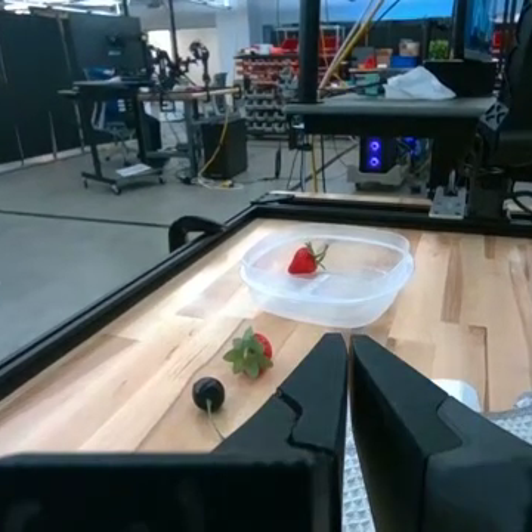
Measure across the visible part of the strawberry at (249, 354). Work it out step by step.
Real size: about 3.7 cm
Endpoints: (233, 367), (268, 340)
Size in pixels = sqrt((268 - 233)^2 + (367 - 340)^2) = 44 px
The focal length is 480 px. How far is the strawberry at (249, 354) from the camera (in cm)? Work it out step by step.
Depth = focal length * real size / size in pixels = 480 * 3.7 / 44 = 40.4 cm
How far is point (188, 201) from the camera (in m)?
3.592
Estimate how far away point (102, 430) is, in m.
0.342
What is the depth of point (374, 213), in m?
0.779
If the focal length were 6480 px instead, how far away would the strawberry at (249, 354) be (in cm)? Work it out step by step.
Depth = focal length * real size / size in pixels = 6480 * 3.7 / 44 = 544.9 cm
